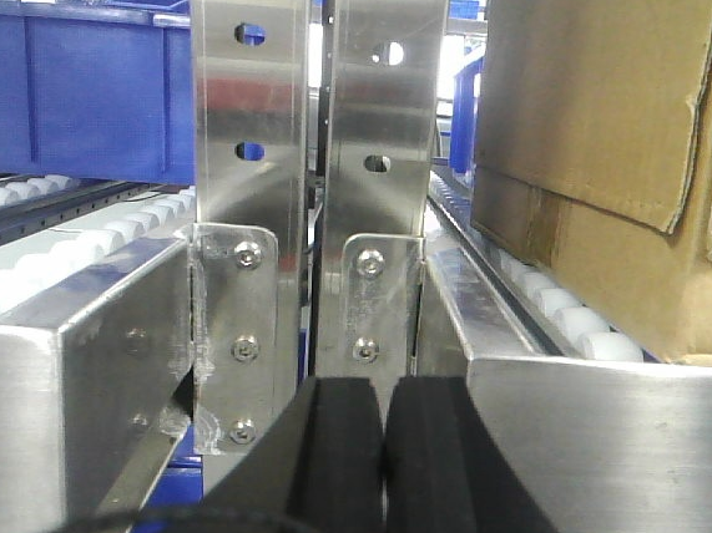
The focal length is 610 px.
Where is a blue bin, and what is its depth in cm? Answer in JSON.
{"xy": [91, 81], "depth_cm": 65.6}
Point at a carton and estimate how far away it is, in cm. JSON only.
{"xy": [631, 143], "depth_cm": 29.0}
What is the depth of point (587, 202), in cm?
33.7
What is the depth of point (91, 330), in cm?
17.8
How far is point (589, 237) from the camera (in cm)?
33.9
